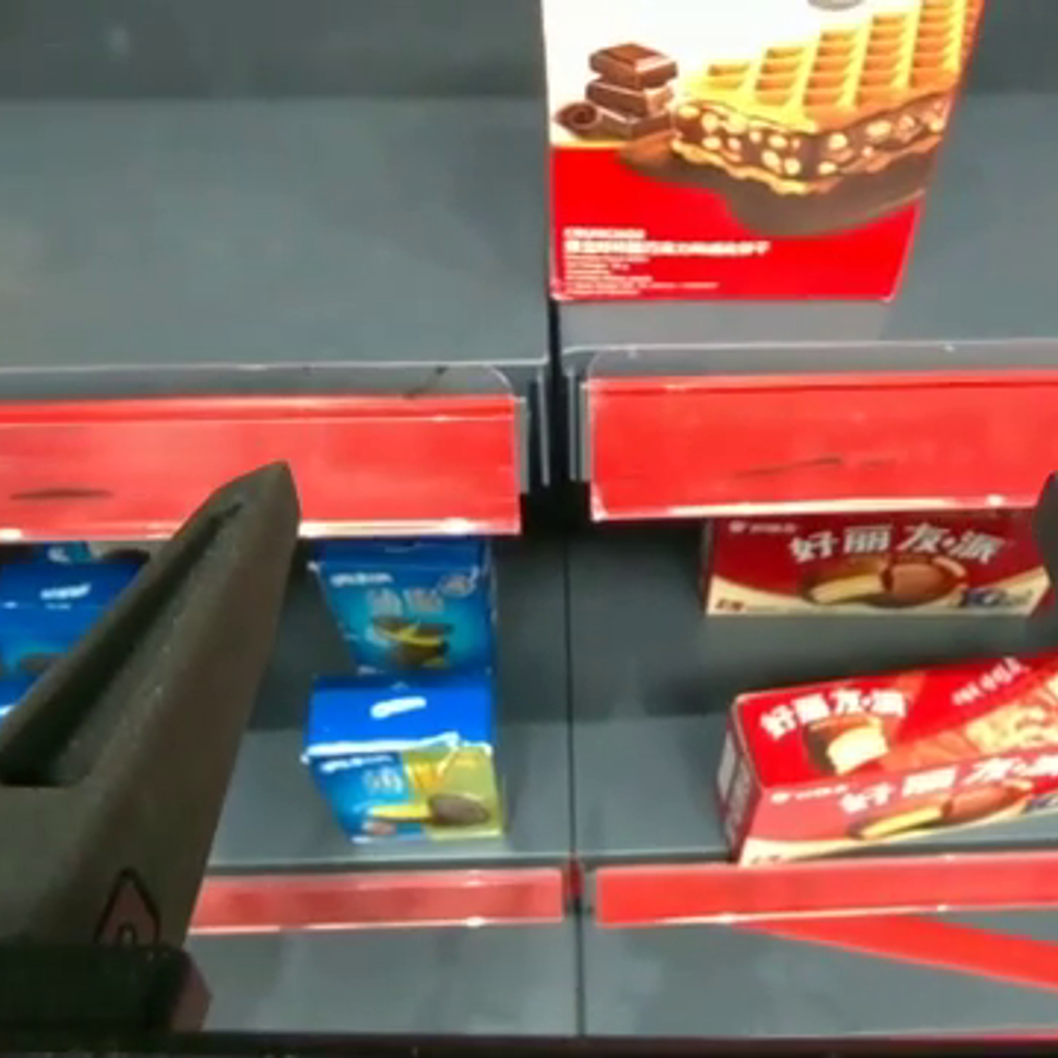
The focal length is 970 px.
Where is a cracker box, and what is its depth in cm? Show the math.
Location: (747, 116)
Edge pixels: (551, 149), (941, 149)
Size in the image = 941 - 551 = 390 px
Physical size: about 9.4 cm
Distance = focal length * physical size / size in the image = 970 * 9.4 / 390 = 23.4 cm
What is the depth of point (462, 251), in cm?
28.9
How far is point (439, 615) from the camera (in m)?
0.593
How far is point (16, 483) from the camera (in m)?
0.262
